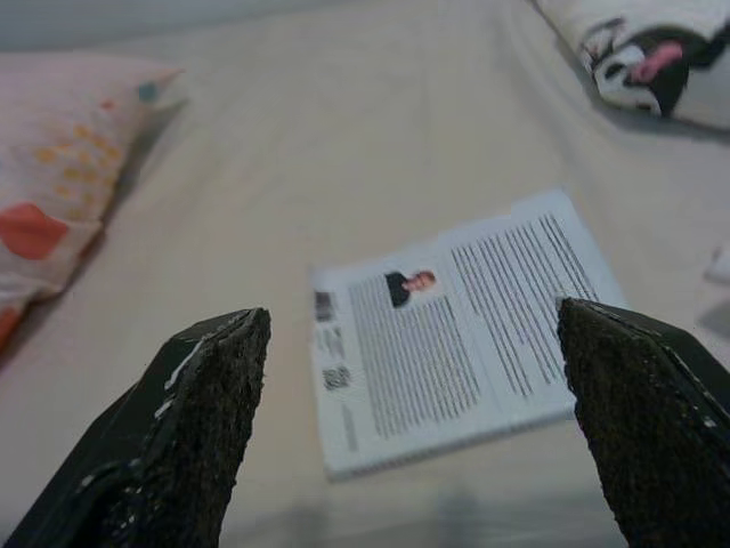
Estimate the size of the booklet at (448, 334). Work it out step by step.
Real size ≈ 19.4 cm
Edges: (313, 372), (618, 287)
Size in pixels = √((618 - 313)² + (372 - 287)²) = 317 px
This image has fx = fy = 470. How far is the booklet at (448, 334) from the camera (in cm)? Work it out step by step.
Distance = focal length × real size / size in pixels = 470 × 19.4 / 317 = 28.8 cm
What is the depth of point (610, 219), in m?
0.340
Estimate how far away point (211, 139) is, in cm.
58.6
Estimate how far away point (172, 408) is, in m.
0.065
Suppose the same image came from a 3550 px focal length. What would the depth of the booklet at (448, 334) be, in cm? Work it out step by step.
Distance = focal length × real size / size in pixels = 3550 × 19.4 / 317 = 217.3 cm
